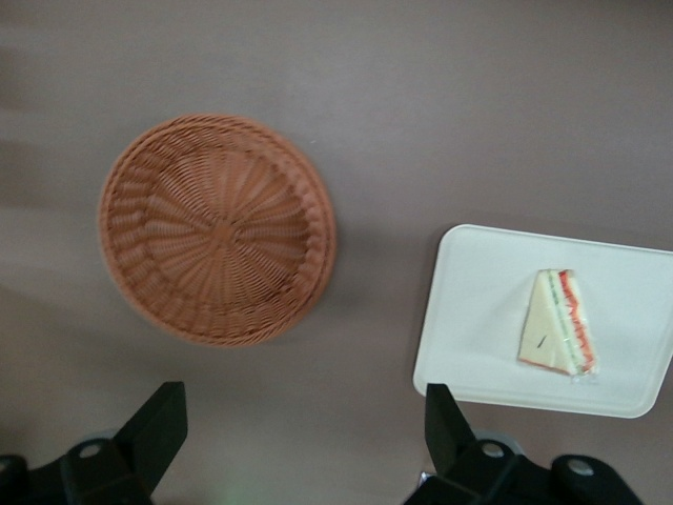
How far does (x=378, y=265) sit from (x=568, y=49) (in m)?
0.361

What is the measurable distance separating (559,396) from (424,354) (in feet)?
0.742

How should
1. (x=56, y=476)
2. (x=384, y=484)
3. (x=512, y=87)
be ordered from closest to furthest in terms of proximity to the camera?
(x=56, y=476) < (x=512, y=87) < (x=384, y=484)

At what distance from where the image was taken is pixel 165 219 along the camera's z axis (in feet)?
1.784

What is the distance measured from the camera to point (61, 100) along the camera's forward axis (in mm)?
515

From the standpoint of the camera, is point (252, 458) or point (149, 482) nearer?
point (149, 482)

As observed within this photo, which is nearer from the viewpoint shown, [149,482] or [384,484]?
[149,482]

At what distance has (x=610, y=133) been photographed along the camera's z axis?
1.734ft

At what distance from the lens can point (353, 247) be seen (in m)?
0.563

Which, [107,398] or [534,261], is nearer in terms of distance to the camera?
[534,261]

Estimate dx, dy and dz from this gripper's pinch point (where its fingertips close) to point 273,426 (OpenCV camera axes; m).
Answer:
(-0.090, 0.210, 0.470)

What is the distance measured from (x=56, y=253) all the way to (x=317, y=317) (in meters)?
0.374

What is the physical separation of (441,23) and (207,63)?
0.292 meters

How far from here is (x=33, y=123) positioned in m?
0.522

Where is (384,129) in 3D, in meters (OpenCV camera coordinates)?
(0.058, -0.165, 0.526)

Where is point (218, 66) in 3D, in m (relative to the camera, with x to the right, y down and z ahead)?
(-0.151, -0.239, 0.507)

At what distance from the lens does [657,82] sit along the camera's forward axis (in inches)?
20.24

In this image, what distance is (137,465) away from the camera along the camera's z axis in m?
0.113

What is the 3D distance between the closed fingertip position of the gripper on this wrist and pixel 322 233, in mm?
354

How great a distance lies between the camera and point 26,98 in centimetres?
51.5

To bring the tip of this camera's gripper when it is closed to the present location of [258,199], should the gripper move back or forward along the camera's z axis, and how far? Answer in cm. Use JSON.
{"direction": "forward", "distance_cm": 36.9}

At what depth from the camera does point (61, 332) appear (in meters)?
0.593

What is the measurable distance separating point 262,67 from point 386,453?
1.943 feet

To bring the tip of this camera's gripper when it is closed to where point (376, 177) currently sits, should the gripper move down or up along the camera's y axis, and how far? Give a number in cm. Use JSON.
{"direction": "up", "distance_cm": 15.9}

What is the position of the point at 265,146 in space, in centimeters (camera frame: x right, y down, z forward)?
(-8.9, -13.4, 49.2)

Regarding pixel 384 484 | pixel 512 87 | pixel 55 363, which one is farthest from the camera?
pixel 384 484

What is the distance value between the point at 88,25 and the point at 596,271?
0.739 m
